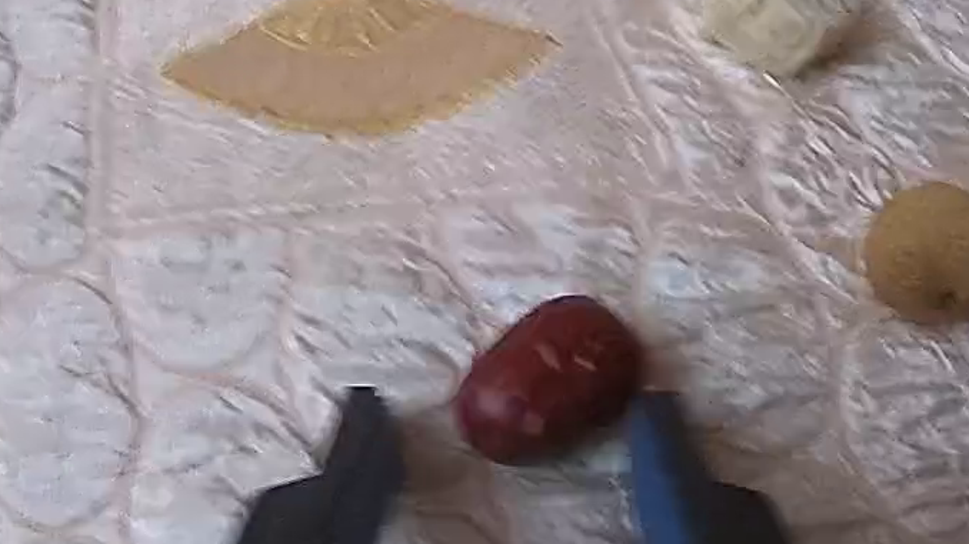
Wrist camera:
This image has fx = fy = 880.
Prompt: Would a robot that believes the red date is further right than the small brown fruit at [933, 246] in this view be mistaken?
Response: Yes.

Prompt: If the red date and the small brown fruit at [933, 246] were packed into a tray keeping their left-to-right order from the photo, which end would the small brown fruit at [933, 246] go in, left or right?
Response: Right.

